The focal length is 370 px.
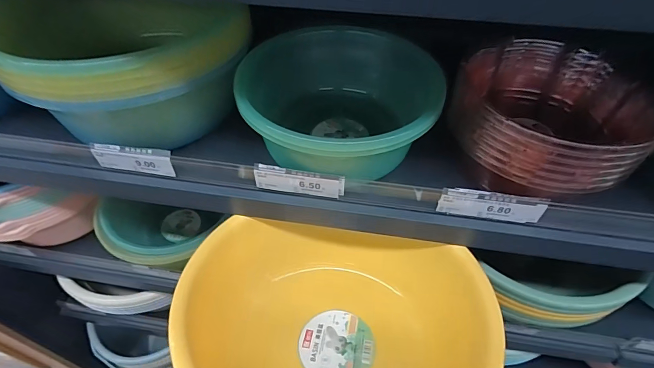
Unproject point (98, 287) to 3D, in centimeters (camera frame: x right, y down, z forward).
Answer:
(-53.1, 24.1, 85.5)

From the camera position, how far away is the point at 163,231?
74.8 centimetres

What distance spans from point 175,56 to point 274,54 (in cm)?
12.0

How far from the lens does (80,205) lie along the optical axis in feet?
2.19

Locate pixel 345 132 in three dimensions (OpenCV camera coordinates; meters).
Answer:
(0.025, -0.070, 0.503)

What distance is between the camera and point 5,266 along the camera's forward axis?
2.605ft

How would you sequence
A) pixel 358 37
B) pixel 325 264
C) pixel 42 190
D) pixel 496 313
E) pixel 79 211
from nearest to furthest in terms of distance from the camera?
pixel 496 313, pixel 358 37, pixel 325 264, pixel 42 190, pixel 79 211

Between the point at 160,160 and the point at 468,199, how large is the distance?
366 mm

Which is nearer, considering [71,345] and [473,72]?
[473,72]

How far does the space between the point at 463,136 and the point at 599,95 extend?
5.86 inches

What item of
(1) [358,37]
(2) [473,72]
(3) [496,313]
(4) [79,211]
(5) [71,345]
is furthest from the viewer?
(5) [71,345]

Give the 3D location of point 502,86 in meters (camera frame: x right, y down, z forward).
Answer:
(0.211, -0.117, 0.442)

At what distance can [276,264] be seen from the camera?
501 mm

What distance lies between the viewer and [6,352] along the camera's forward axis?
0.97m

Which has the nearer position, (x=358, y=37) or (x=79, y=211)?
(x=358, y=37)

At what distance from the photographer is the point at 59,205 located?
0.64 meters

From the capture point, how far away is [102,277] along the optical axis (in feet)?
2.77

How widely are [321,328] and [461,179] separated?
0.26 m

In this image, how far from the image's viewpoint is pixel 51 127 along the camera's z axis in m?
0.49

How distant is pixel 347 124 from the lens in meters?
0.51

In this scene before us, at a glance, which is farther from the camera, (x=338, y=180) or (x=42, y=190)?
(x=42, y=190)

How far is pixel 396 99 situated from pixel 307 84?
121mm

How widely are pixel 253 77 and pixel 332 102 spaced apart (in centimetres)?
11.9
